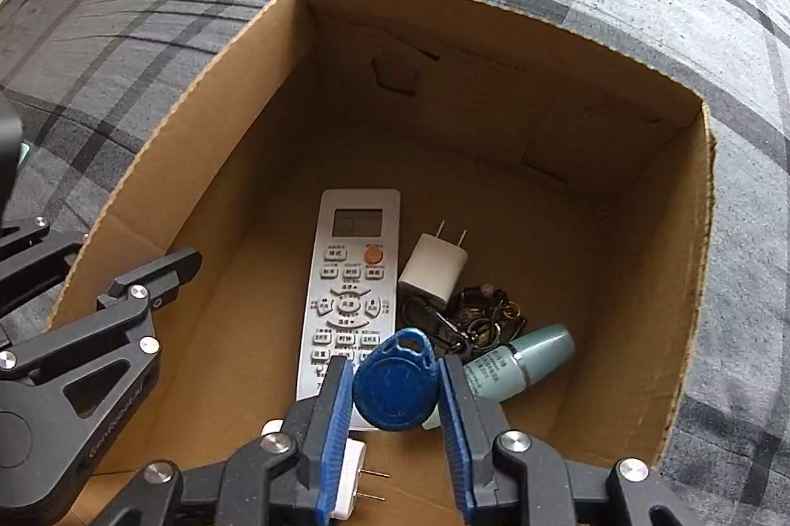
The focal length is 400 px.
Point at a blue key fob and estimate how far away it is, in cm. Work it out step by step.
Position in the image: (396, 389)
Endpoints: (361, 417), (435, 355)
Size in pixels = √((435 − 361)² + (417 − 355)²) = 97 px
Physical size ≈ 2.9 cm
Depth = focal length × physical size / size in pixels = 400 × 2.9 / 97 = 12.0 cm
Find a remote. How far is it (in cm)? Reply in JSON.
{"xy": [348, 283], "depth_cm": 20.2}
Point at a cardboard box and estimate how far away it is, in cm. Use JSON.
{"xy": [628, 270], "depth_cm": 17.3}
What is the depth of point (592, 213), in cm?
22.7
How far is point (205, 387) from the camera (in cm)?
20.9
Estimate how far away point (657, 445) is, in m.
0.089
